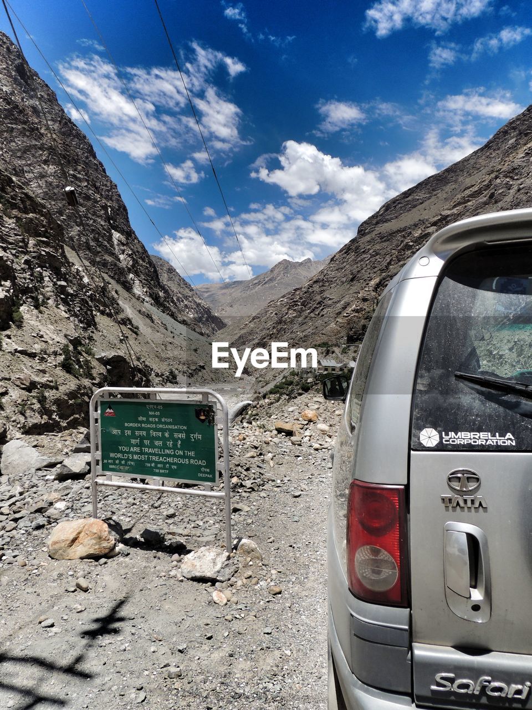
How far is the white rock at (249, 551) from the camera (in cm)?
391.2
